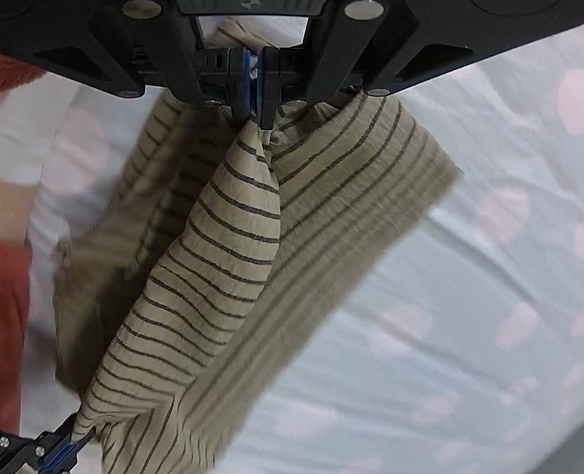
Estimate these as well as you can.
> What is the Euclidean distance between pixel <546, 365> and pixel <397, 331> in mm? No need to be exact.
About 352 millimetres.
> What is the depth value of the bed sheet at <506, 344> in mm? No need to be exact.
About 391 millimetres.
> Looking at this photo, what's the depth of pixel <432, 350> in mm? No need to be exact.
About 352 millimetres.
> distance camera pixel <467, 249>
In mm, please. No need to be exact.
About 302 millimetres.
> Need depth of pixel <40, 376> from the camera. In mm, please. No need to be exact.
About 266 millimetres.
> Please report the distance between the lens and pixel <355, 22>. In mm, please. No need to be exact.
About 63 millimetres.
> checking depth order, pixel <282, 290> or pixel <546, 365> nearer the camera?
Pixel <282, 290>.
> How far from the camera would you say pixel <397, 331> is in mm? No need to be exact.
About 324 millimetres.
